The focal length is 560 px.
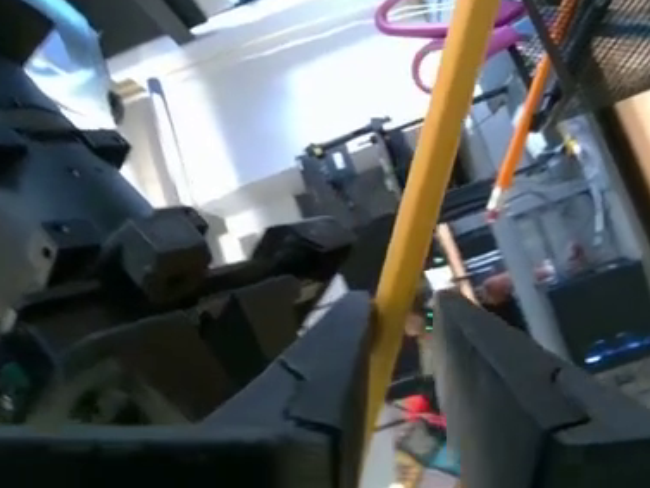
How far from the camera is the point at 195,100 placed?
4.67m

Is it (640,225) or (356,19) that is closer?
(640,225)

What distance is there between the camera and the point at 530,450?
0.07 meters

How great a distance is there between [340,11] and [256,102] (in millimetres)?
1107

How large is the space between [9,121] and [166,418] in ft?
0.29

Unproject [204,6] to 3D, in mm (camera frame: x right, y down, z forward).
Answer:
(-1029, -2031, 4721)

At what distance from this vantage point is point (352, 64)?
4.64 meters

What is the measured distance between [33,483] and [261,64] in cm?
493.3

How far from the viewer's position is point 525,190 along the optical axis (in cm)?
343.7

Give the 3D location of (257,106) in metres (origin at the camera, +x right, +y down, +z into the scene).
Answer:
(-0.555, -1.143, 4.607)

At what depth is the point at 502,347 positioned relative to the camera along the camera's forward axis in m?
0.08

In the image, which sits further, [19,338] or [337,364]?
[19,338]

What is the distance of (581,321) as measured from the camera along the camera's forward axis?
8.904 feet

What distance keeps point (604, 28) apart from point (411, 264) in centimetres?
25.2

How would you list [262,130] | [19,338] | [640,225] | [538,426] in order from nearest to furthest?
[538,426]
[19,338]
[640,225]
[262,130]

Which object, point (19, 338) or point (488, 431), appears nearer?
point (488, 431)

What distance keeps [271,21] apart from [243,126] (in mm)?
1015

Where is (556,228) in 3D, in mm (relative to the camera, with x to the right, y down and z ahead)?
(1383, -94, 3294)

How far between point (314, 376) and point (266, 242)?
0.379 ft

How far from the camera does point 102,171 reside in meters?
0.15

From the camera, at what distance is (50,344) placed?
0.11m

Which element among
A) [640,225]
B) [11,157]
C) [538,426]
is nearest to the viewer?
[538,426]

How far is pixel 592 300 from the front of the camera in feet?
8.91
